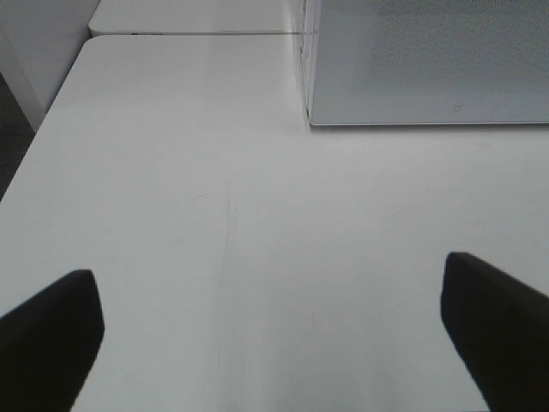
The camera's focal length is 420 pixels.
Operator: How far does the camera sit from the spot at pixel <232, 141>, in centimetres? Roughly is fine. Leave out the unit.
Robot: 53
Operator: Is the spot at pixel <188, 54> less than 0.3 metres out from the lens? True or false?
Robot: false
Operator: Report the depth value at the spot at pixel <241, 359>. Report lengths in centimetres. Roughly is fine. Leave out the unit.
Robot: 36
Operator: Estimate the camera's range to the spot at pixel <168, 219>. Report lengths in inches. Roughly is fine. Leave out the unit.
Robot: 18
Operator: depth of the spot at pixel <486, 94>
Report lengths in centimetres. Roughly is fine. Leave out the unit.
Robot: 50
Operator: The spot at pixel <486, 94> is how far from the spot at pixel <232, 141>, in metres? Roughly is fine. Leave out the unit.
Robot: 0.31
